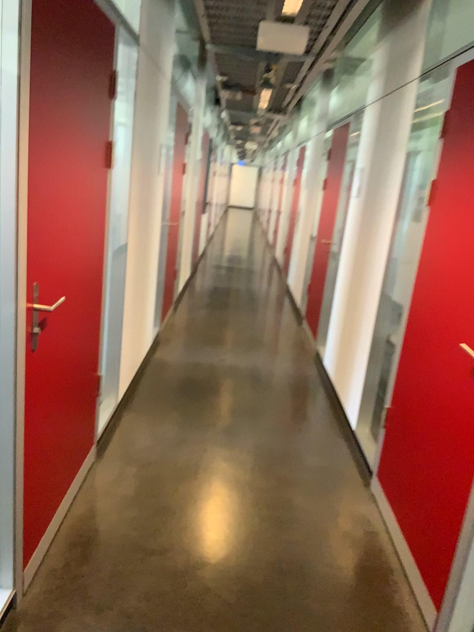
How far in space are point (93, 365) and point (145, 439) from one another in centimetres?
76

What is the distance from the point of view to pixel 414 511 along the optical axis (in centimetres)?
223

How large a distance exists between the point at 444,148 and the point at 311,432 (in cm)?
190

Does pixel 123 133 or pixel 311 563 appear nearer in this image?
pixel 311 563

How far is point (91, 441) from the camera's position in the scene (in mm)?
2562

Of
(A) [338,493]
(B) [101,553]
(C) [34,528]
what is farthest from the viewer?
(A) [338,493]

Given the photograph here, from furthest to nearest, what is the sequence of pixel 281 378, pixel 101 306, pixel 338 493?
pixel 281 378, pixel 338 493, pixel 101 306

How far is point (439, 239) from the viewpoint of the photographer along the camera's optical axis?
225 cm

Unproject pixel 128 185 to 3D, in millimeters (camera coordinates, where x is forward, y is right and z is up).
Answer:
(2863, -583, 671)

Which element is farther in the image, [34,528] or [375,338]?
[375,338]

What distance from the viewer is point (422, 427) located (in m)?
2.25

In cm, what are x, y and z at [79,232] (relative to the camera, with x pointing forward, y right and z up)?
(201, -60, 29)

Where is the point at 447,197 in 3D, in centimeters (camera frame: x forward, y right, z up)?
(222, 88, 47)

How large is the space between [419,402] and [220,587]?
3.70 ft

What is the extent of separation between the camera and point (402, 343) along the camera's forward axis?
8.67 ft

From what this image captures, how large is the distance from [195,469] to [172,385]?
1100 millimetres

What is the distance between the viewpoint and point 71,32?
170 cm

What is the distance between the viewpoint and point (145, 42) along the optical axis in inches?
117

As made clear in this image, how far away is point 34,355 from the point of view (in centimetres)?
173

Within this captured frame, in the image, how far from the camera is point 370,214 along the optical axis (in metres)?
3.59

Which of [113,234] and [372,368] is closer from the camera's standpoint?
[113,234]

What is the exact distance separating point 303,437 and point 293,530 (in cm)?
95

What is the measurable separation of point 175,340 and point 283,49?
264 centimetres
